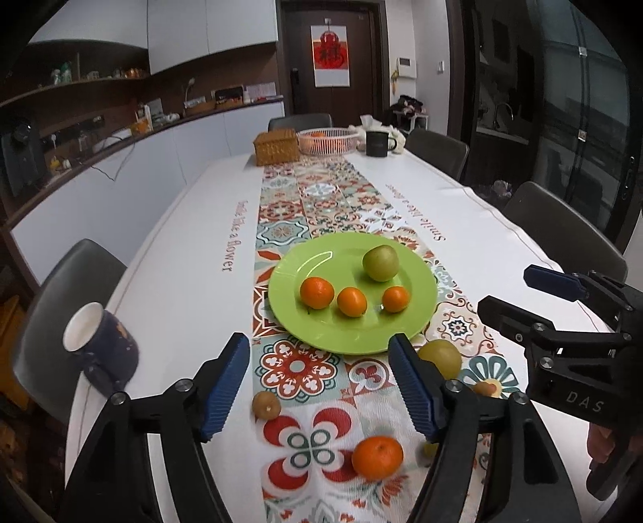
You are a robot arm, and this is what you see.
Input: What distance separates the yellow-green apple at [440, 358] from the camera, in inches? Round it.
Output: Maybe 8 in.
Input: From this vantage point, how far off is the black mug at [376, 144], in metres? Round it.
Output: Close to 0.80 m.
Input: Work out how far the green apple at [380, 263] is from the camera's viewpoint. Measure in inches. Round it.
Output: 12 in or so.
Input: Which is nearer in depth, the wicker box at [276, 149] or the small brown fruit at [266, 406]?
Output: the small brown fruit
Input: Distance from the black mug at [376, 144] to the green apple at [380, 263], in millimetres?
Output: The distance is about 692 mm.
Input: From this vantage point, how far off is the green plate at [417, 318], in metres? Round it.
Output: Estimated at 0.27 m.
